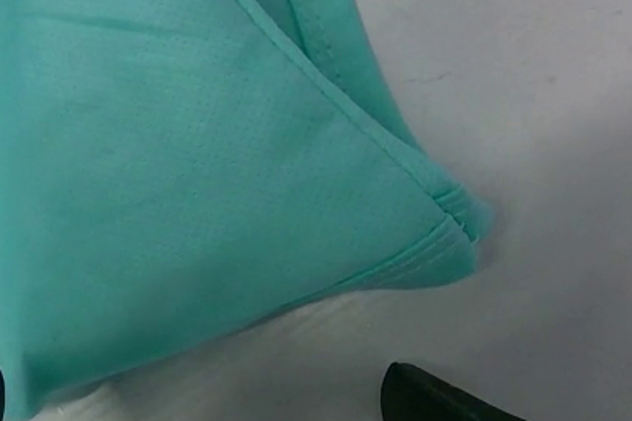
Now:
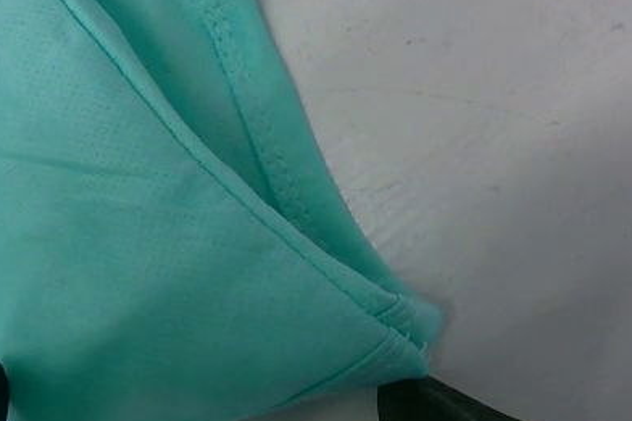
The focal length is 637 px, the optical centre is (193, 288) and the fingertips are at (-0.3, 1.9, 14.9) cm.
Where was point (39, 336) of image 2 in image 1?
[79, 208]
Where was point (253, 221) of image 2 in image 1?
[315, 92]
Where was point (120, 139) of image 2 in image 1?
out of view
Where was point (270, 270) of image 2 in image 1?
[328, 142]
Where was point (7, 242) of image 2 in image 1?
[48, 112]
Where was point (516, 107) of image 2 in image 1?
out of view
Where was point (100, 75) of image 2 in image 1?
out of view
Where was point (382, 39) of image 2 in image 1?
out of view
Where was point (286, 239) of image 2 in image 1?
[346, 113]
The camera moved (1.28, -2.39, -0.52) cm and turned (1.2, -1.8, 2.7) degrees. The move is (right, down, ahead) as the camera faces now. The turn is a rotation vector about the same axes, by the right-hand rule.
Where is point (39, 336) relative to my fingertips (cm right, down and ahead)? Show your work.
Same point in image 1: (79, 208)
Lens distortion: small
Without the rotation = (79, 208) rotated by (-1.2, 1.8, -2.7) degrees = (96, 227)
Disparity in y = 227 - 336 = -109 px
Pixels from centre = 227 - 288 = -61 px
Depth = (focal length * move down - pixels from centre * move ahead) / disparity = (637 * (-2.39) - (-61) * (-0.52)) / (-109) = (-1522.43 - 31.72) / (-109) = -1554.15 / (-109) = 14.3 cm
Right of the camera = (x - centre x) * depth / focal length = (39 - 193) * 14.3 / 637 = -3.5 cm
Down from the camera = (y - centre y) * depth / focal length = (336 - 288) * 14.3 / 637 = 1.1 cm
From the fingertips = (right, down, depth) - fingertips = (-3.5, 1.1, 14.3) - (-0.3, 1.9, 14.9) = (-3.2, -0.8, -0.6) cm
Between the fingers? maybe
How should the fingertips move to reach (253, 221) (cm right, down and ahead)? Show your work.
Same point in image 1: (315, 92)
Lens distortion: small
Without the rotation = (315, 92) rotated by (-1.2, 1.8, -2.7) degrees = (326, 99)
Disparity in y = 99 - 221 = -122 px
Pixels from centre = 99 - 288 = -189 px
Depth = (focal length * move down - pixels from centre * move ahead) / disparity = (637 * (-2.39) - (-189) * (-0.52)) / (-122) = (-1522.43 - 98.28) / (-122) = -1620.71 / (-122) = 13.3 cm
Right of the camera = (x - centre x) * depth / focal length = (253 - 193) * 13.3 / 637 = 1.3 cm
Down from the camera = (y - centre y) * depth / focal length = (221 - 288) * 13.3 / 637 = -1.4 cm
From the fingertips = (right, down, depth) - fingertips = (1.3, -1.4, 13.3) - (-0.3, 1.9, 14.9) = (1.6, -3.3, -1.6) cm
Between the fingers? no
